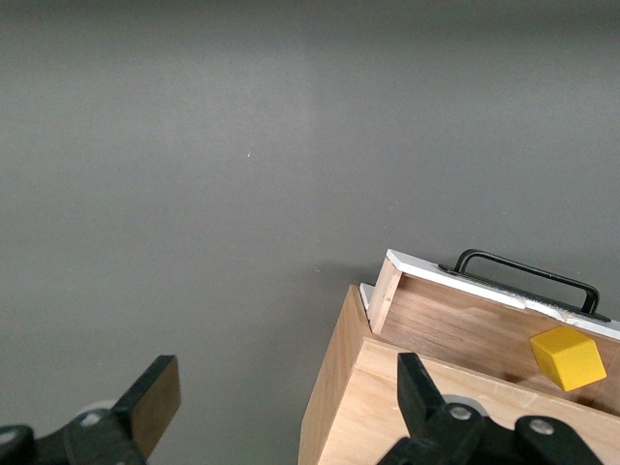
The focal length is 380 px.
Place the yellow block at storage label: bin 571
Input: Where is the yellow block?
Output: The yellow block is in the open wooden drawer.
Input: I'd like the distance from the camera to the spot at pixel x=548, y=402. Reply in plain English.
Output: It's roughly 15.2 in from the lens.
Input: How far away from the viewer does the cabinet at x=373, y=412 sit? Reply in plain English.
Output: Close to 15.5 in.
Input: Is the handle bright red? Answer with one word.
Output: No
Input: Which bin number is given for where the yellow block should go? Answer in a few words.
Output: Bin 571
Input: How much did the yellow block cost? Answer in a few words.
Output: Can't tell from the photo.
